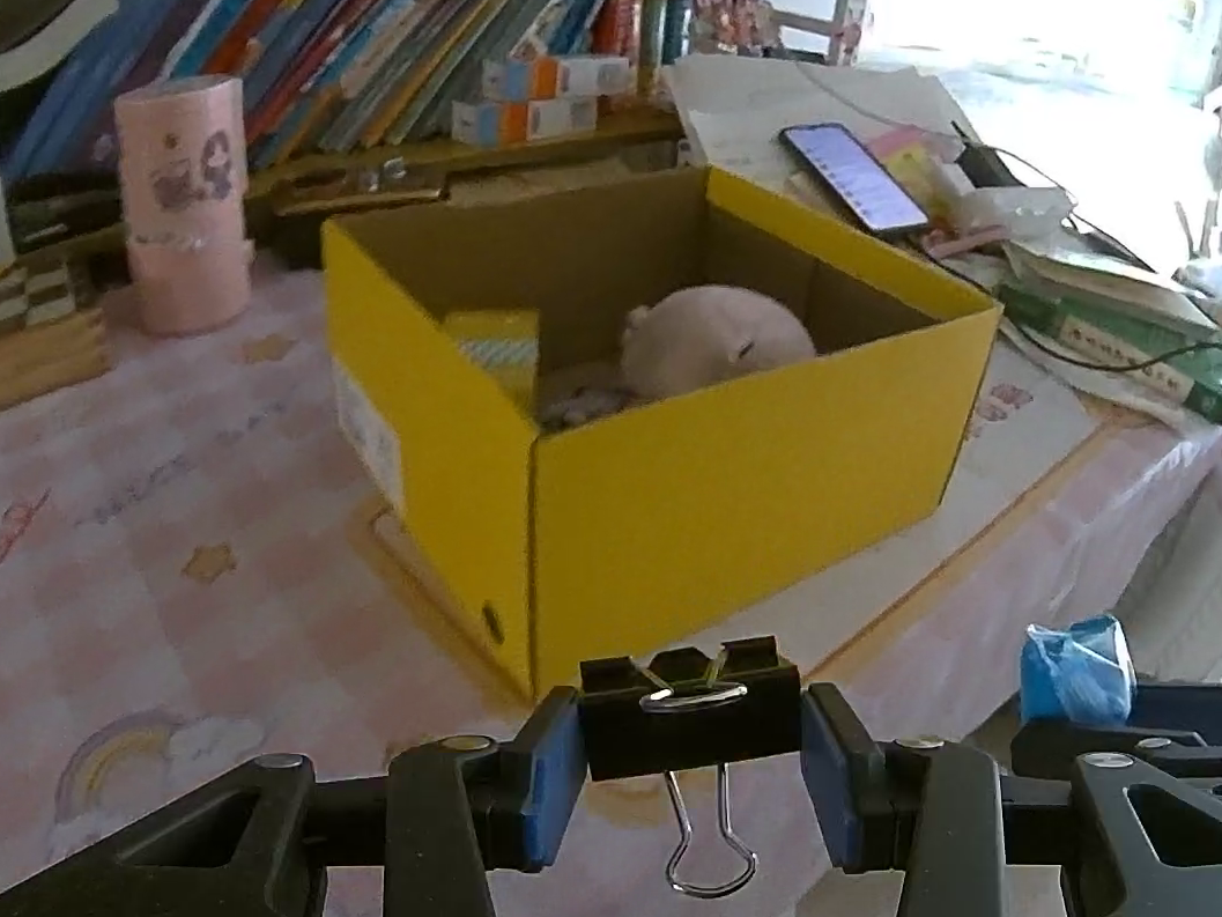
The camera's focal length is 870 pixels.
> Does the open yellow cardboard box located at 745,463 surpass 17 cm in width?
Yes
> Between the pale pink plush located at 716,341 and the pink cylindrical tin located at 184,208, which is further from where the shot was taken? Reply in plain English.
Between the pink cylindrical tin located at 184,208 and the pale pink plush located at 716,341, the one lying at greater depth is the pink cylindrical tin.
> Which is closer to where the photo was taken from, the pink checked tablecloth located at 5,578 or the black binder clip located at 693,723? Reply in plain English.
Comparing the pink checked tablecloth located at 5,578 and the black binder clip located at 693,723, the smaller distance from the camera belongs to the black binder clip.
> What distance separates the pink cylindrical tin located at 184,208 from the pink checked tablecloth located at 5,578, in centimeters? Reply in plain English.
In the real scene, the pink cylindrical tin located at 184,208 and the pink checked tablecloth located at 5,578 are separated by 26.3 cm, point to point.
